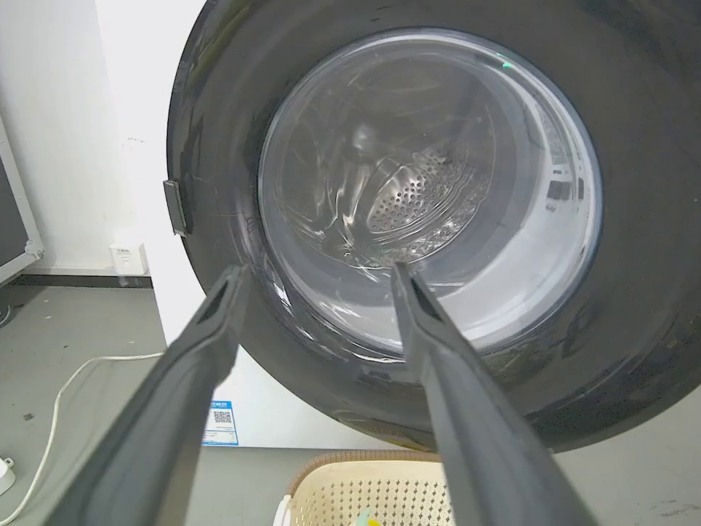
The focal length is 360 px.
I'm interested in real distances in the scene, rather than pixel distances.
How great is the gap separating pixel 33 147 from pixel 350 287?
99.2 centimetres

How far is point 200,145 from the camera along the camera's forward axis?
0.341 metres

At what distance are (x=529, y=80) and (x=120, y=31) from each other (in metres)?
0.403

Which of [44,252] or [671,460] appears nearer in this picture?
[671,460]

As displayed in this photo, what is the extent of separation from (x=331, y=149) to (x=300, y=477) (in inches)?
15.79

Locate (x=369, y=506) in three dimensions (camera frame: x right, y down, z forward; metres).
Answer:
(0.025, 0.340, 0.499)

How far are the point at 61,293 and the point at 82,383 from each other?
47.8cm

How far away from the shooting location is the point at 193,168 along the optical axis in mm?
347

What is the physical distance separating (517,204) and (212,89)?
1.174 ft

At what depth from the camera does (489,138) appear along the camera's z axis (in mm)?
411

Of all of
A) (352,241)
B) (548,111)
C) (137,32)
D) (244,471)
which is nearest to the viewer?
(137,32)

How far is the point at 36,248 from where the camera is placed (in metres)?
0.942

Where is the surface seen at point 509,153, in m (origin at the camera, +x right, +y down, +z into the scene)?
(0.178, -0.123, 0.409)

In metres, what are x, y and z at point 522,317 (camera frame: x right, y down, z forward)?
(0.214, 0.069, 0.460)

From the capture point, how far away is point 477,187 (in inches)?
17.39

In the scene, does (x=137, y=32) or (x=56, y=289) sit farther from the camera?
(x=56, y=289)

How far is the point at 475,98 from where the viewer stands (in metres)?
0.386

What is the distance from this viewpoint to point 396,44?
34.7 centimetres

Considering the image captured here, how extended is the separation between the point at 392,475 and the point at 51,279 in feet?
3.939

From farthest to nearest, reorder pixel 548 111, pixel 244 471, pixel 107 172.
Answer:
pixel 107 172 → pixel 244 471 → pixel 548 111

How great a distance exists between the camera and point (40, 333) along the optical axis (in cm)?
88.5

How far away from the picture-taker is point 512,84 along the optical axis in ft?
1.191

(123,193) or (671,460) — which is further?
(123,193)
